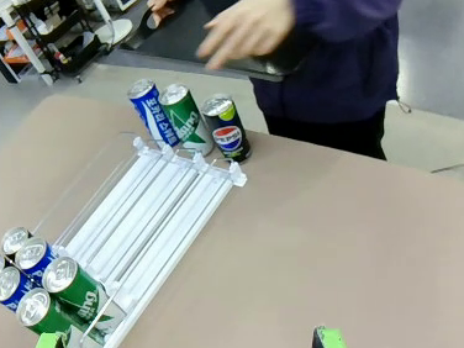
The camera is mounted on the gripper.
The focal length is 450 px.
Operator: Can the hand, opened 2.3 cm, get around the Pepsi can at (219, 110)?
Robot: No.
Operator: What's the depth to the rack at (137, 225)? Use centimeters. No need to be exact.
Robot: 73 cm.
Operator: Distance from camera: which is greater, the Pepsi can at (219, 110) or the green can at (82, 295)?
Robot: The Pepsi can.
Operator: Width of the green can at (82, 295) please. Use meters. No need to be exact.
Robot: 0.05 m.
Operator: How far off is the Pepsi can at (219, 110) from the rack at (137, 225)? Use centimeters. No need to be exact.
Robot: 23 cm.
